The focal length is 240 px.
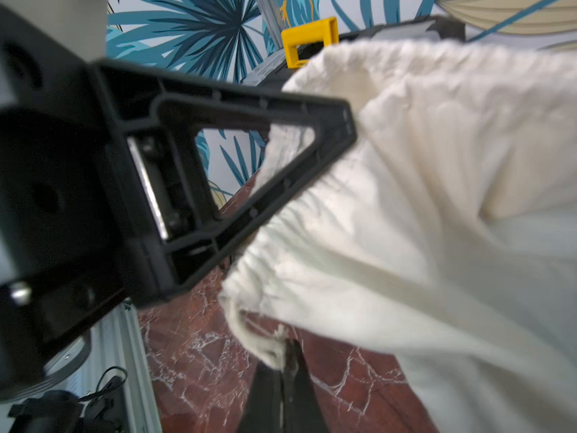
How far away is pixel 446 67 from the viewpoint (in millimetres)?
84

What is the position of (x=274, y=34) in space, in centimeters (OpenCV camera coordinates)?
(-3.7, -44.1, 62.2)

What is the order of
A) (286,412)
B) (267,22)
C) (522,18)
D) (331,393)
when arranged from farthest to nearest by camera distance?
1. (267,22)
2. (522,18)
3. (331,393)
4. (286,412)

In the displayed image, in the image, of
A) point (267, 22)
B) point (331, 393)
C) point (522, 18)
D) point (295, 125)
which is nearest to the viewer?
point (295, 125)

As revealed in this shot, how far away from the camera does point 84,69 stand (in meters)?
0.061

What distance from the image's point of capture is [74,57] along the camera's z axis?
0.058 meters

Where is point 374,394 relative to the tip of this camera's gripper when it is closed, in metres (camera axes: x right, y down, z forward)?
(0.095, 0.130, 0.174)

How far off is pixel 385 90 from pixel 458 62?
0.075 ft

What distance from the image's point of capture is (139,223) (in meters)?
0.066

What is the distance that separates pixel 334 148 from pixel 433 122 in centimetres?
3.9

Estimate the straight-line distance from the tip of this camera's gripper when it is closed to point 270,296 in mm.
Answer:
29

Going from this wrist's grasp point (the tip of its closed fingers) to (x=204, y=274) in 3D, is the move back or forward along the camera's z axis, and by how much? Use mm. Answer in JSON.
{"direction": "back", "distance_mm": 23}

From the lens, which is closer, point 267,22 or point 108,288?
point 108,288

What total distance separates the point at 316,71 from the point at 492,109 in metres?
0.060

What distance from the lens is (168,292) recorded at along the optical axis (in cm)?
6.8

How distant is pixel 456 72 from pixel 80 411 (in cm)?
48.3

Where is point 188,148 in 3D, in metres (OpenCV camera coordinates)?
(-0.034, -0.021, 0.080)

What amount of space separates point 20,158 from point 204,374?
410 mm

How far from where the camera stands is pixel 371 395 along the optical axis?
0.889 feet

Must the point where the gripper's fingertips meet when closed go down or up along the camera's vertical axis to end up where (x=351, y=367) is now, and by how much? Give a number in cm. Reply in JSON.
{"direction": "down", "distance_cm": 11.7}

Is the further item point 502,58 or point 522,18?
point 522,18

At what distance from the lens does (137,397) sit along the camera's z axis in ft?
1.287

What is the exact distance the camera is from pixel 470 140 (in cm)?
9.0

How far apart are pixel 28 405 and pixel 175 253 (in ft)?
1.247

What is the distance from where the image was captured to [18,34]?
0.044 m

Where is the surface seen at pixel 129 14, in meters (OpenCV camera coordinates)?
(-0.301, -0.356, 0.441)
